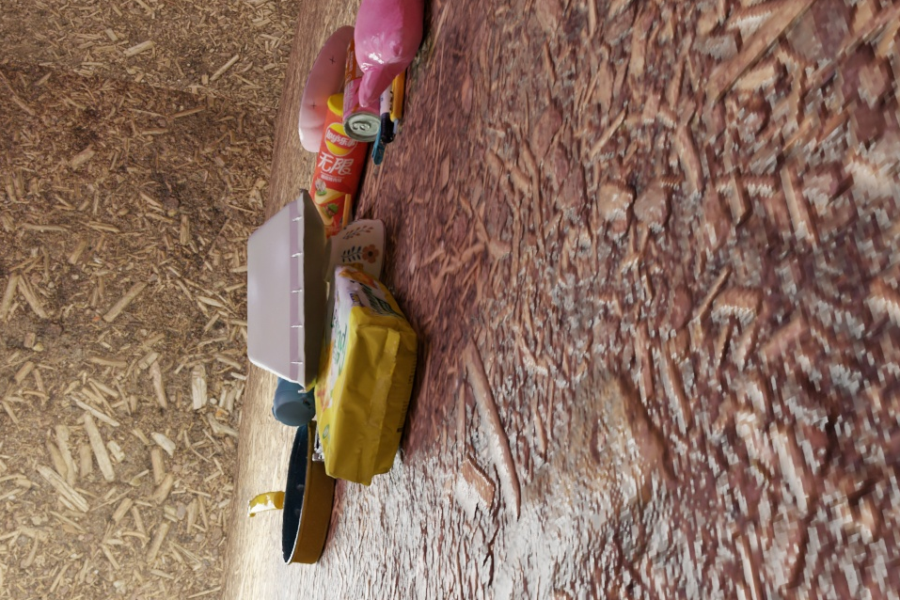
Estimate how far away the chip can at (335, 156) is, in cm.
124.9
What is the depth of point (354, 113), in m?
1.121
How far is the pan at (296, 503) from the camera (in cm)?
124.2
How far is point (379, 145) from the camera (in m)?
1.096
